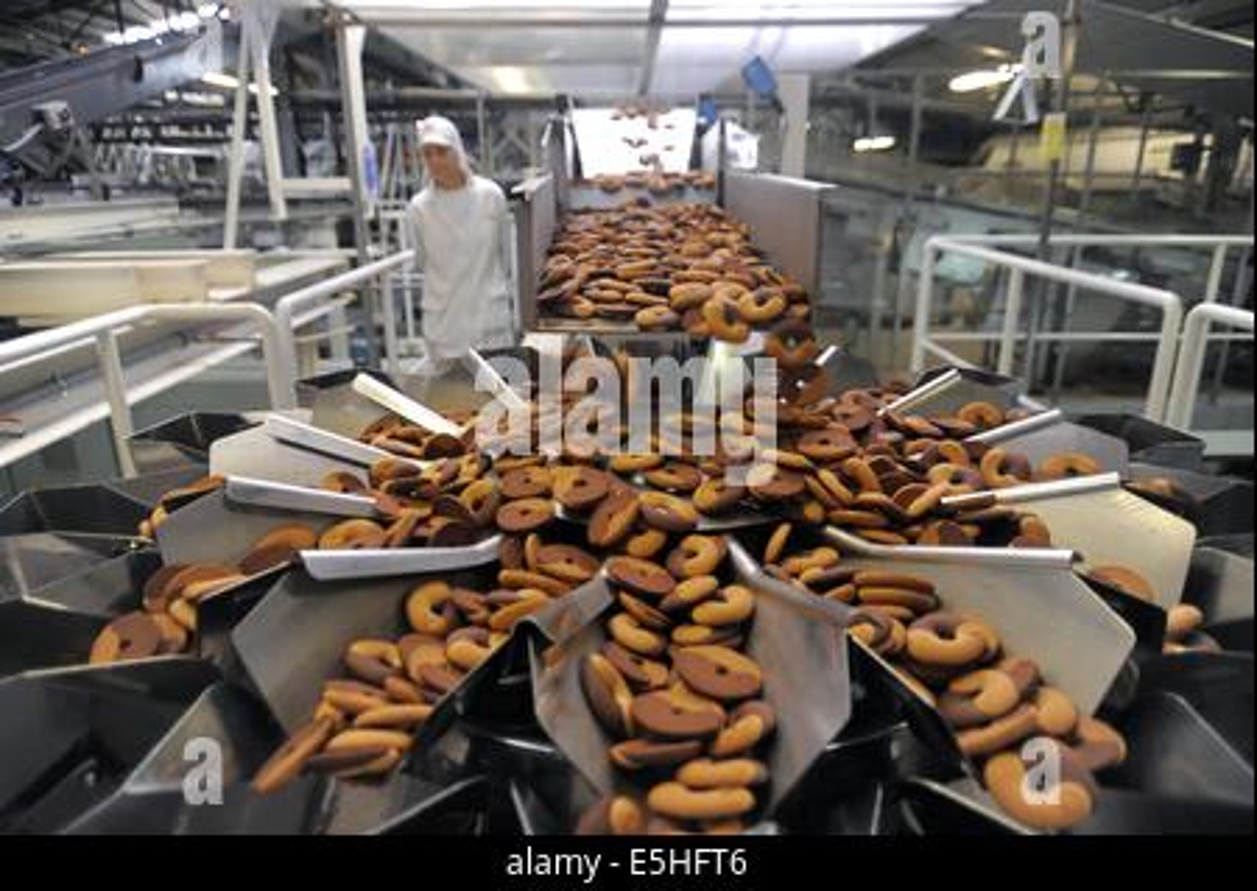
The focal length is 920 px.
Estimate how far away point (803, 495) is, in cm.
184.7
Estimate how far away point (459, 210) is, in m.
3.782
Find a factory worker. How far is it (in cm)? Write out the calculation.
Position in the image: (459, 252)
Edges: (448, 121), (465, 353)
Size in pixels = sqrt((465 - 448)**2 + (353 - 121)**2) = 233 px
True size ~ 96.2 cm
Depth = focal length * true size / size in pixels = 920 * 96.2 / 233 = 379.8 cm
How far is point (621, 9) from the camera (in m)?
4.322
